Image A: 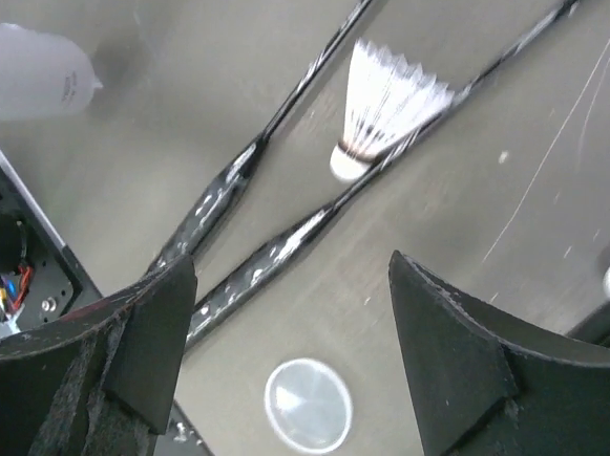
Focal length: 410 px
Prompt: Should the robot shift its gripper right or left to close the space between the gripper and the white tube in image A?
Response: left

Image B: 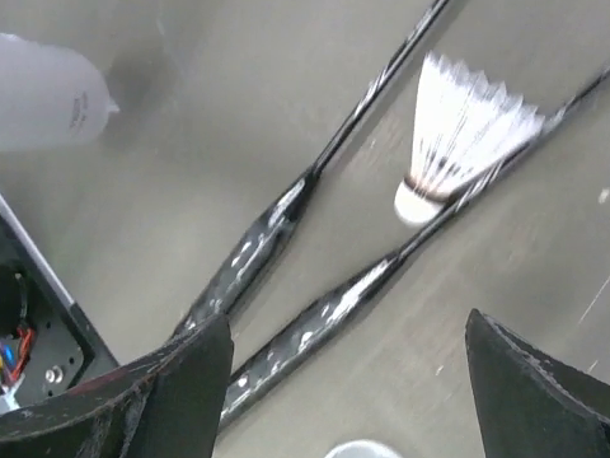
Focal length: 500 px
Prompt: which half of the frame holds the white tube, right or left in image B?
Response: left

